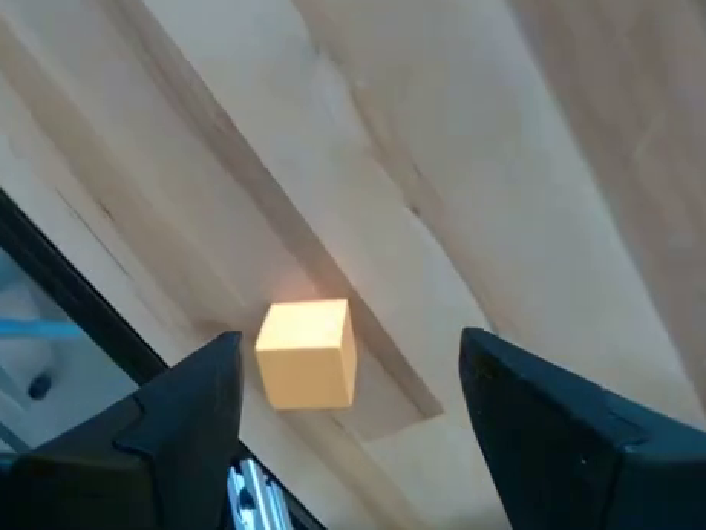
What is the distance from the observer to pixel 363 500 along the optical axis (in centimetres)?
25.7

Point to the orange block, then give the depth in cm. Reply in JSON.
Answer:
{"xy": [307, 353], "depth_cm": 17.7}

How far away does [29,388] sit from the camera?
1123 millimetres

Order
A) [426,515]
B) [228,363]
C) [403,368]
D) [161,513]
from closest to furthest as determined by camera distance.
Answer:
[161,513]
[228,363]
[403,368]
[426,515]

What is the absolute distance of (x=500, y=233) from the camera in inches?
7.17

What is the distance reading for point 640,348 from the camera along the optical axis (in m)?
0.20

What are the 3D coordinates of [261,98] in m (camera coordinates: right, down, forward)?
(-0.031, -0.056, 0.165)

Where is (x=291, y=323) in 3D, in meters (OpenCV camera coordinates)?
(-0.024, 0.022, 0.189)

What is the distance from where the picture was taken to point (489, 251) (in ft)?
0.61

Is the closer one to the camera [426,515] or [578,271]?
[578,271]

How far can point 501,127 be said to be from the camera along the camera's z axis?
0.17 metres

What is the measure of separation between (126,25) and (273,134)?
0.06m

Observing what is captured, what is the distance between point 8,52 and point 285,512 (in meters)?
0.24

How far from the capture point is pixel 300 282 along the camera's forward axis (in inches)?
7.81

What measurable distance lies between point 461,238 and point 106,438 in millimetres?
146

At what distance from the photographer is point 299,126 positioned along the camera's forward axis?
6.64 inches

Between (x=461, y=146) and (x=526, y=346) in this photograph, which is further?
(x=526, y=346)

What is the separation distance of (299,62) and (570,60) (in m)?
0.08
